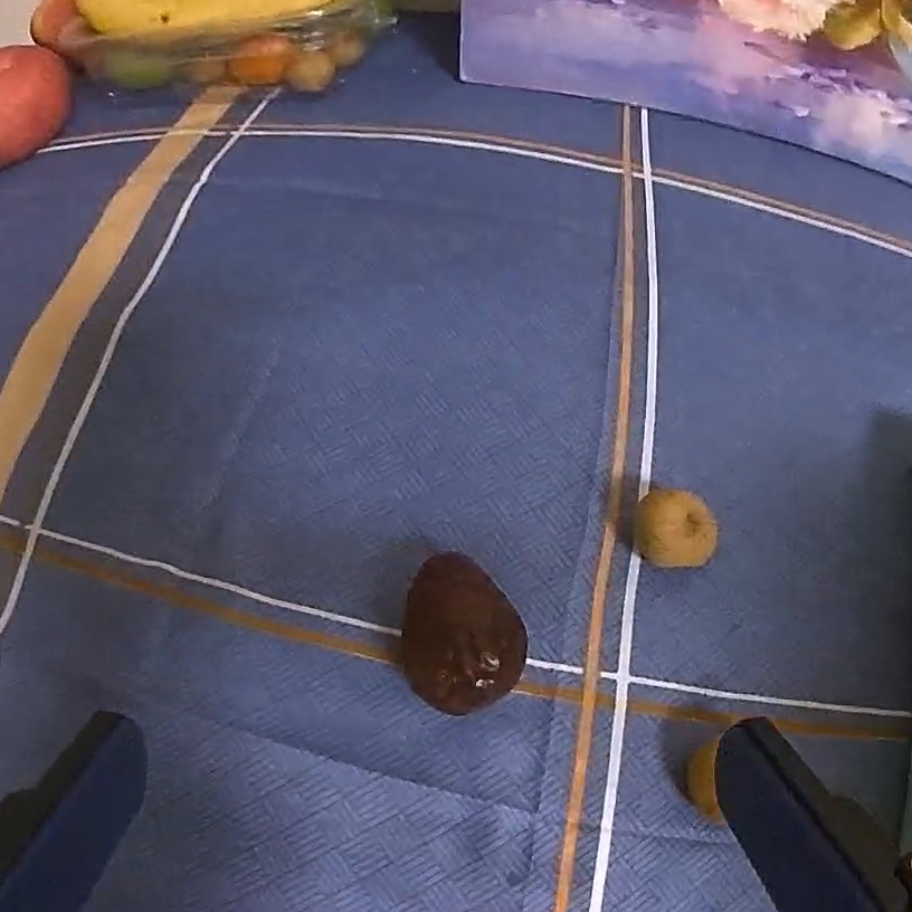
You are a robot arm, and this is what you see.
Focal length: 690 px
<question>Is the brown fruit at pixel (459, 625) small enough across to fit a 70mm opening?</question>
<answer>yes</answer>
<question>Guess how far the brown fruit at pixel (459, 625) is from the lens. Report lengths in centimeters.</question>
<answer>17</answer>
